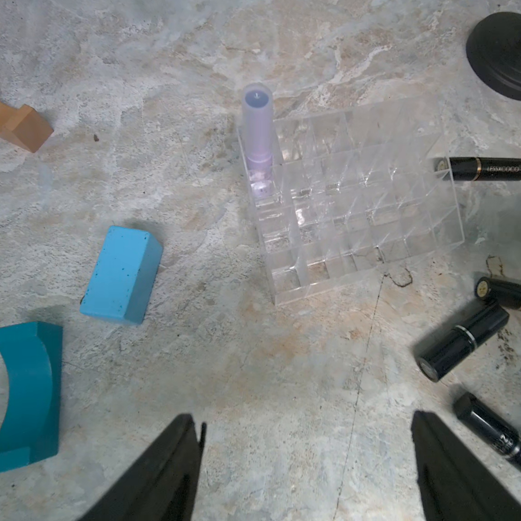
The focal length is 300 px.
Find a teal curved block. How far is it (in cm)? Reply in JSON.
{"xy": [26, 343], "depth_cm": 18.4}
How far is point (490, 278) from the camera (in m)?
0.243
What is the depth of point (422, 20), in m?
0.355
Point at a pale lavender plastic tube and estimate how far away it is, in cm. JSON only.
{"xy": [262, 117], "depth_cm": 16.1}
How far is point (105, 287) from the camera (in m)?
0.193
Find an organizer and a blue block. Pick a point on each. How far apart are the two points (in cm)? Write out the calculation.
Organizer: pixel (388, 208), depth ~ 26.9 cm
Blue block: pixel (126, 268), depth ~ 19.8 cm
Offset in the image plane ~ 19.5 cm
Depth offset = 26.9 - 19.8 = 7.1 cm
Total distance = sqrt(offset in the image plane**2 + depth offset**2) = sqrt(19.5**2 + 7.1**2) = 20.8 cm
